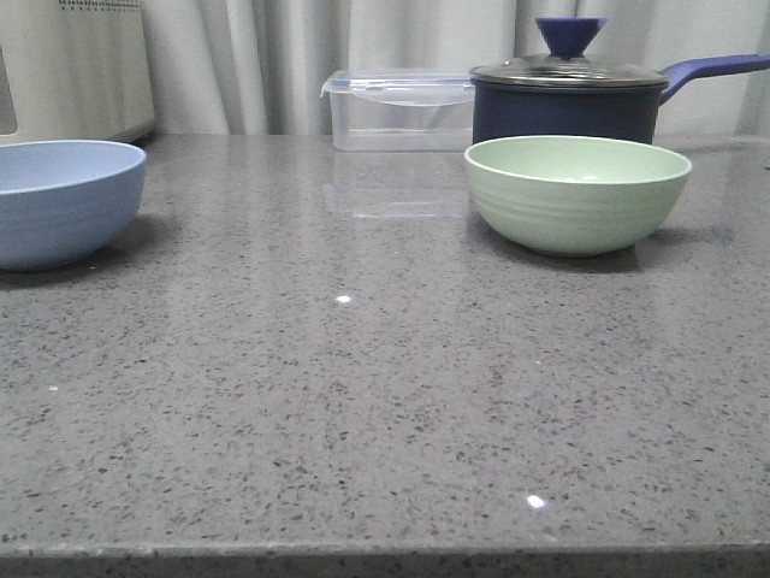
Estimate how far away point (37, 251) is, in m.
0.315
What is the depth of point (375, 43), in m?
0.724
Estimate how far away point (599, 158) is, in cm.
42.2
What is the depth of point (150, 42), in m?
0.699
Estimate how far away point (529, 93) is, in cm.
47.5
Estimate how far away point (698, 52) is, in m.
0.747
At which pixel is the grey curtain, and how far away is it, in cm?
(206, 54), 72.1 cm
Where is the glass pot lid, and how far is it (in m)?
(567, 37), 0.504 m
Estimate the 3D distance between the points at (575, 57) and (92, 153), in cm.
39.9
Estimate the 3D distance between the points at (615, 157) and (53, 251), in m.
0.361
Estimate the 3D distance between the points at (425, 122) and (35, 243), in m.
0.580
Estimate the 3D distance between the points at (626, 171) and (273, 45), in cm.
56.6
